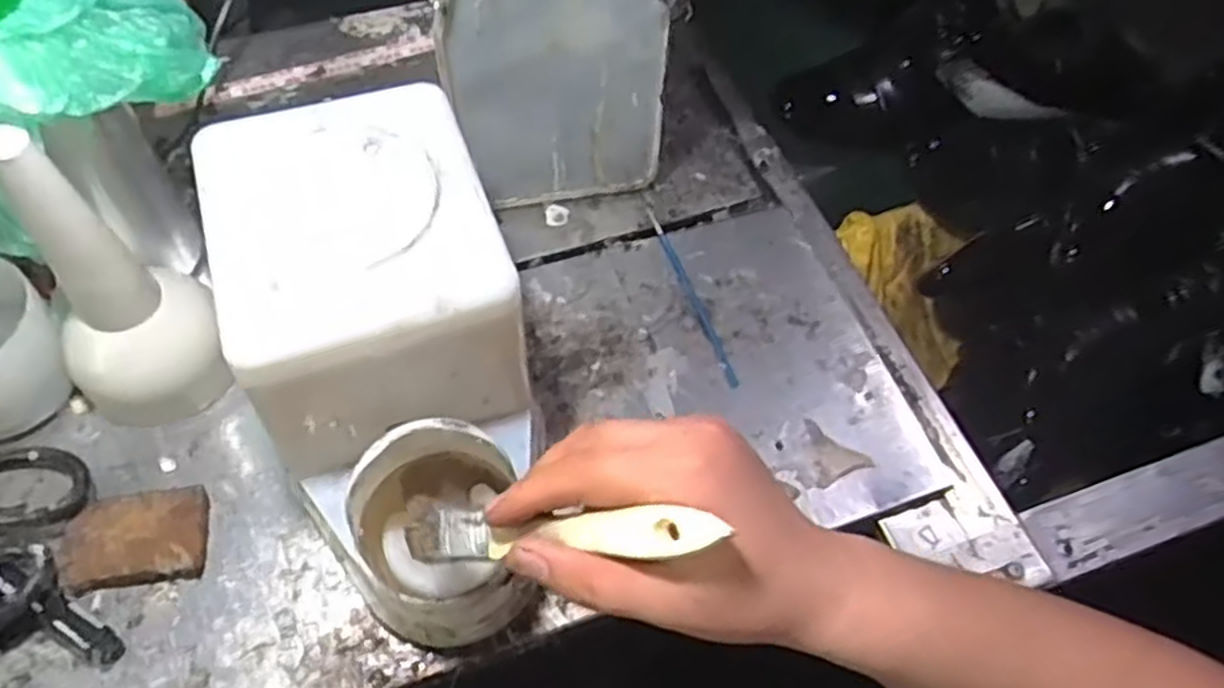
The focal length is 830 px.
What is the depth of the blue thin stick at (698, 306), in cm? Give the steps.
Edge pixels: (646, 203), (737, 386)
Real size across the view ~ 14.0 cm
Apparent size = sqrt((737 - 646)**2 + (386 - 203)**2) = 204 px
Depth = focal length * real size / apparent size = 830 * 14.0 / 204 = 57.0 cm
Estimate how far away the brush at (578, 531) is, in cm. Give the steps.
Edge pixels: (405, 531), (733, 531)
Real size across the view ~ 12.9 cm
Apparent size = 733 - 405 = 328 px
Depth = focal length * real size / apparent size = 830 * 12.9 / 328 = 32.6 cm
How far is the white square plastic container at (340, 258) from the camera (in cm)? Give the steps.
Edge pixels: (269, 111), (342, 467)
Real size across the view ~ 18.6 cm
Apparent size = sqrt((342 - 269)**2 + (467 - 111)**2) = 363 px
Depth = focal length * real size / apparent size = 830 * 18.6 / 363 = 42.5 cm
